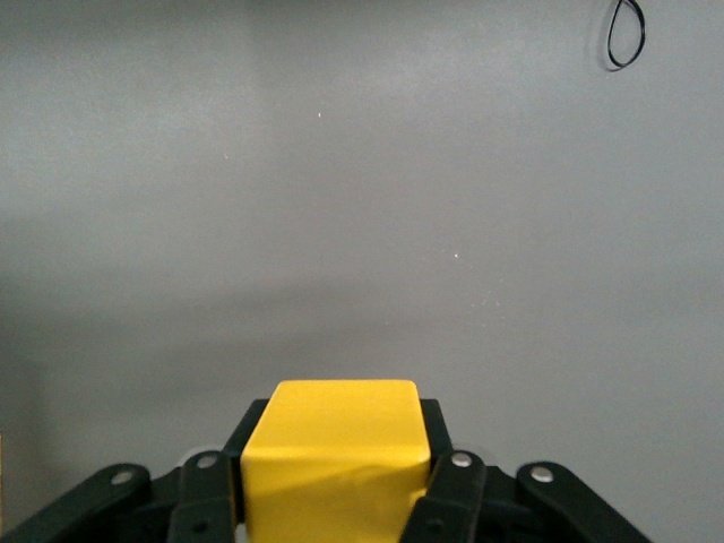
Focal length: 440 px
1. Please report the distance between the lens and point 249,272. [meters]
0.560 m
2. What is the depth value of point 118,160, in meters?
0.524 m
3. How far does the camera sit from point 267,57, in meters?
0.489 m
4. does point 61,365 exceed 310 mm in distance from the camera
Yes
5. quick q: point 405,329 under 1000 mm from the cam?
Yes
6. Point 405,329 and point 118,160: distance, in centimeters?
41.3 cm
